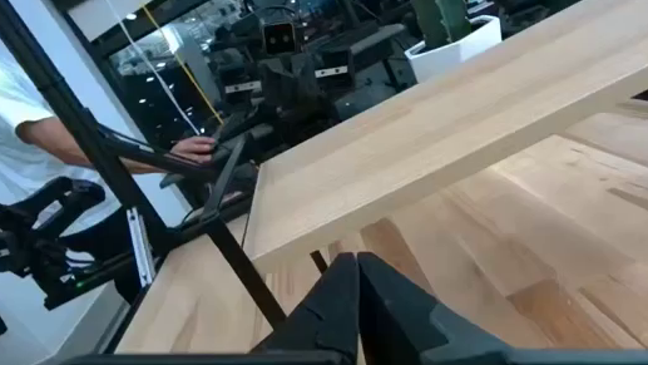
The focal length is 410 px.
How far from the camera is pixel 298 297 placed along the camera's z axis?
0.45m

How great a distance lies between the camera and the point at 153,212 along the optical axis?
77.9cm

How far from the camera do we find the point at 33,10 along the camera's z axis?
2874mm

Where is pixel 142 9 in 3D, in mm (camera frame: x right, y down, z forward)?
(-1523, -1447, 3433)

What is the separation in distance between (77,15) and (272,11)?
11.723ft

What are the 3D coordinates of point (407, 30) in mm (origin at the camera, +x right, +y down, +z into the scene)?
(230, -414, 1125)

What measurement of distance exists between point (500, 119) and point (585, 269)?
156mm

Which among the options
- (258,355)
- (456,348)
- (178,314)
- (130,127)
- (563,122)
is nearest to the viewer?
(258,355)

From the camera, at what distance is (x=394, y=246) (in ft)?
1.47

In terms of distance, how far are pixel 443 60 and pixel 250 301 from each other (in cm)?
41.2

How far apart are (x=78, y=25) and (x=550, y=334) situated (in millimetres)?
4066

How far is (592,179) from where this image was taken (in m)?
0.39

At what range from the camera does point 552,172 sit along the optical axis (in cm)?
43.5

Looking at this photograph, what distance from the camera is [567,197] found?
1.266 ft

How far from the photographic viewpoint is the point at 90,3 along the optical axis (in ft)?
11.00

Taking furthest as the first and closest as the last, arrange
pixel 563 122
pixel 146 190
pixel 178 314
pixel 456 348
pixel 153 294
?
pixel 146 190, pixel 153 294, pixel 178 314, pixel 563 122, pixel 456 348

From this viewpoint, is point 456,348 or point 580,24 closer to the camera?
point 456,348

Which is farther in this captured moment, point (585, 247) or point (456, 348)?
point (585, 247)

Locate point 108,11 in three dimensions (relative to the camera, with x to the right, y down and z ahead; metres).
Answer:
(-1.787, -1.410, 3.390)

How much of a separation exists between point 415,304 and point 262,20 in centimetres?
57.9

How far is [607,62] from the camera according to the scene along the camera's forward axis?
0.755 ft

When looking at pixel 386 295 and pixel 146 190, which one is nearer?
pixel 386 295

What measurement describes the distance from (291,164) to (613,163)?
318 millimetres
